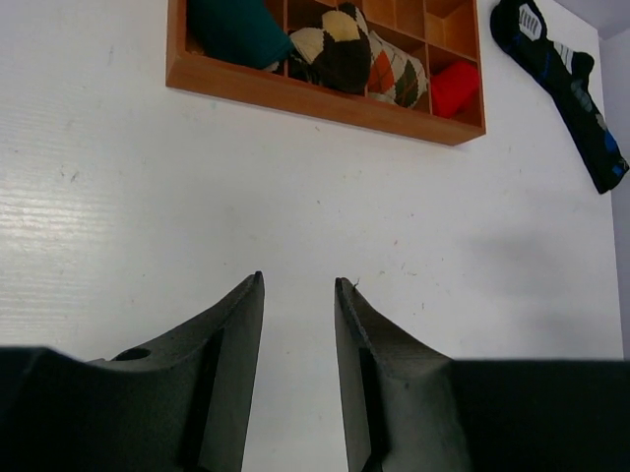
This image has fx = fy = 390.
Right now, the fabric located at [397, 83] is 30 cm from the gripper tips.
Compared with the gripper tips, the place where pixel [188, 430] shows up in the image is lower.
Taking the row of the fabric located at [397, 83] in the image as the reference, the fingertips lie below it.
